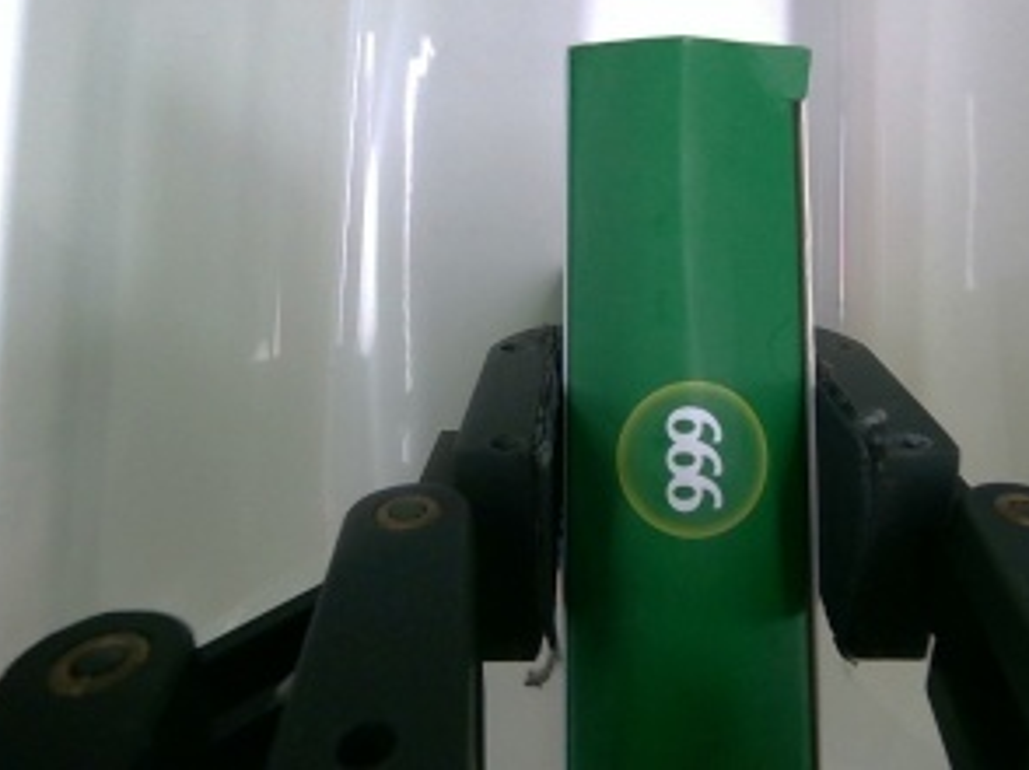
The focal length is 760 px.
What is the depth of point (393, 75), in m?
0.228
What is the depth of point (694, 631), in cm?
8.1
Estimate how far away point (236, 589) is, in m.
0.215
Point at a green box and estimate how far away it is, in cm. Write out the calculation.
Location: (687, 299)
Opposite edges: (568, 404), (806, 404)
Span in pixels = 806 - 568 = 238 px
Real span: about 2.7 cm
Depth = focal length * real span / span in pixels = 760 * 2.7 / 238 = 8.6 cm
